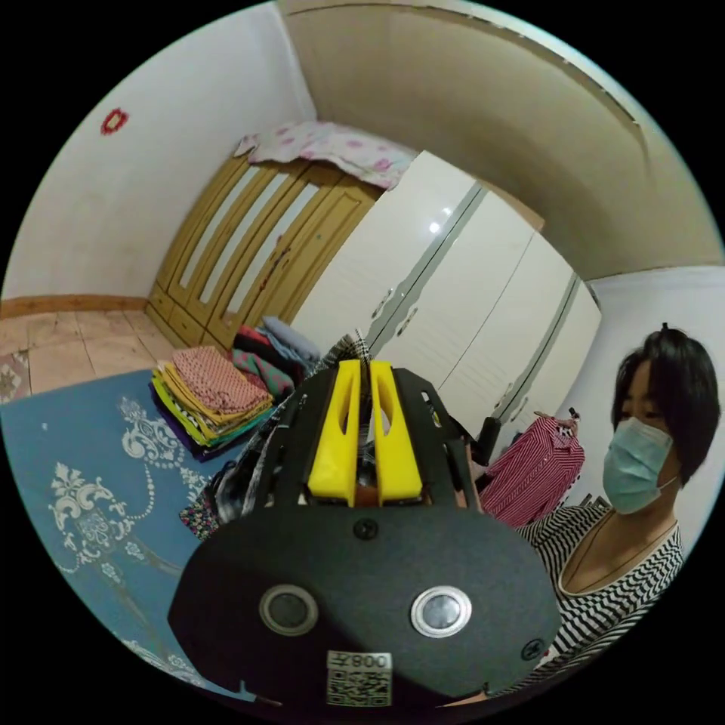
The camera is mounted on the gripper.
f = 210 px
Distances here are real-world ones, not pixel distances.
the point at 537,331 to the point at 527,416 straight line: 1.16 m.
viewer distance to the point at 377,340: 2.34 m.
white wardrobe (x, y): 468,302
